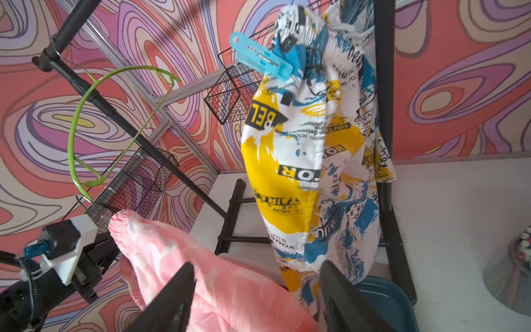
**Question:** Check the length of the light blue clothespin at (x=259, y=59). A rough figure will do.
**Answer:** 5 cm

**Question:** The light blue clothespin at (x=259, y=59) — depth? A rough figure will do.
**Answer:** 15 cm

